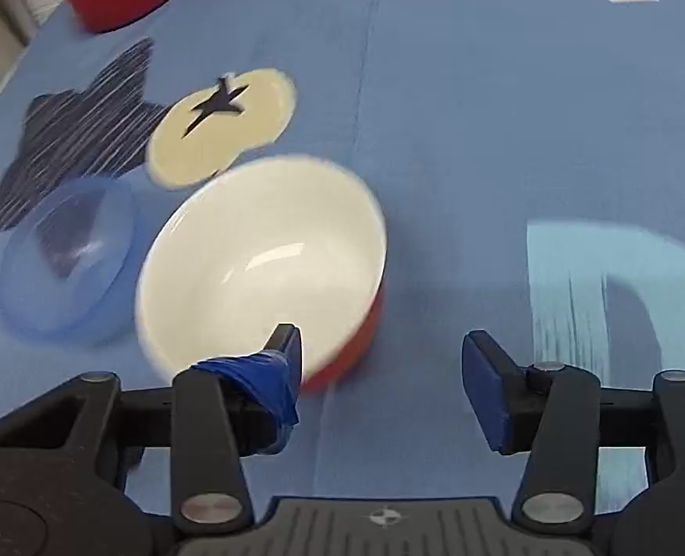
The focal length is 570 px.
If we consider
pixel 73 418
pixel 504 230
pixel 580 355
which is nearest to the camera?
pixel 73 418

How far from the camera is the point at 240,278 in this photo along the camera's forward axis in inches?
10.99

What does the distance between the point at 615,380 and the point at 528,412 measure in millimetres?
150

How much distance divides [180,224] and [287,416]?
6.50 inches

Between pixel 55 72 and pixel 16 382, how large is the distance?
319 millimetres

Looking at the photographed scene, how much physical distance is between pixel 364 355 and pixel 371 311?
0.171ft

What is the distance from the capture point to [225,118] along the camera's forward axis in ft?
1.21

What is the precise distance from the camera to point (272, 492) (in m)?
0.24

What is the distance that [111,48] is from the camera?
18.49 inches

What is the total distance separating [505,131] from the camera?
0.30m

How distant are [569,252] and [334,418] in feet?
0.42

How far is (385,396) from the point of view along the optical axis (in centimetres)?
24.7

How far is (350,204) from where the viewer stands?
238 mm

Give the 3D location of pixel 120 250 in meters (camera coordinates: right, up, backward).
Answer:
(-0.135, 0.014, -0.336)

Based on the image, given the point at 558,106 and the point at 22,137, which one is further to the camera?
the point at 22,137

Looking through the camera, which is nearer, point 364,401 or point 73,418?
point 73,418

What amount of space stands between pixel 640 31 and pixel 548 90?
0.270 feet

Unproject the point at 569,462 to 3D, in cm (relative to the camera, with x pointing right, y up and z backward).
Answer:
(2.8, -2.5, -6.8)

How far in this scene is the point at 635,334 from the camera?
224mm

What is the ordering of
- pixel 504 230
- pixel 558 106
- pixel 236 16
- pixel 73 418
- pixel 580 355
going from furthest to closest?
pixel 236 16 > pixel 558 106 > pixel 504 230 > pixel 580 355 > pixel 73 418

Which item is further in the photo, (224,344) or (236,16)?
(236,16)

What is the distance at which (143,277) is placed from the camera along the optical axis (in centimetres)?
24.5

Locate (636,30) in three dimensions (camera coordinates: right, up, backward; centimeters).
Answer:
(18.2, 15.0, -30.5)
